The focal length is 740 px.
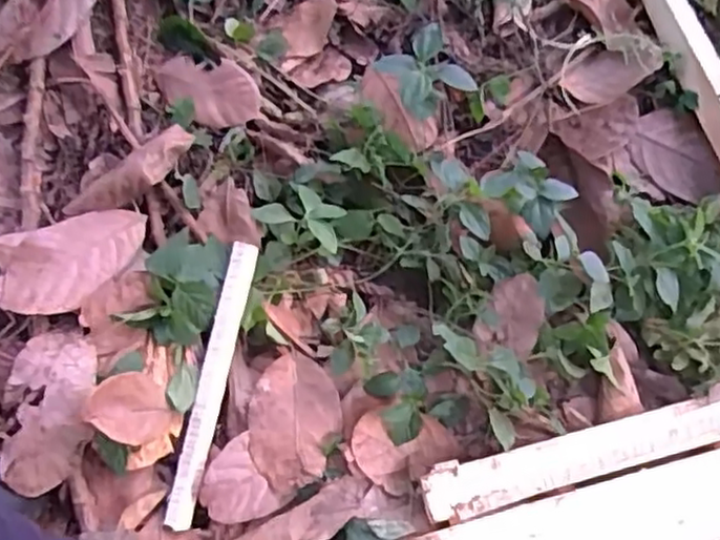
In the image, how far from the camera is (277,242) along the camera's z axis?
0.65m

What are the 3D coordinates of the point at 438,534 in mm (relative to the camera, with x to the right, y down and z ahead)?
(60, 204, 569)

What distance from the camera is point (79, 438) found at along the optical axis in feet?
1.84

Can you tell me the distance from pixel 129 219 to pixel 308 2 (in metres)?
0.29

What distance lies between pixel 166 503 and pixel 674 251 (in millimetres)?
458

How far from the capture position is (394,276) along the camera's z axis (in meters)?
0.65

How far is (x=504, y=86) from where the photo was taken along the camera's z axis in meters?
0.68

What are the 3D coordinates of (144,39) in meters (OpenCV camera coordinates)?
(-0.211, -0.226, 0.720)

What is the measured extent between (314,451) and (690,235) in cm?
35.3

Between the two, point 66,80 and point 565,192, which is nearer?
point 565,192

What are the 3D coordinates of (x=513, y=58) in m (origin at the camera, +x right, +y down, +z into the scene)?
(0.150, -0.207, 0.718)

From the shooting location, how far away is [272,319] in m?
0.64

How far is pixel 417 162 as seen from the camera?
0.67 m

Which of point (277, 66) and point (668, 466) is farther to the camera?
point (277, 66)

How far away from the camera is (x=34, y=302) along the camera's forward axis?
0.57 m

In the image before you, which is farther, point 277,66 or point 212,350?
point 277,66

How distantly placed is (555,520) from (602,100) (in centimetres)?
39.0

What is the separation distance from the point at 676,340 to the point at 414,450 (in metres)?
0.25

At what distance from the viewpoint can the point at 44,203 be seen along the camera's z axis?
0.65m

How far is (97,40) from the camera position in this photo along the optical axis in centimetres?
70.8

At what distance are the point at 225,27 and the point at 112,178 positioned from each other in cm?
19.0
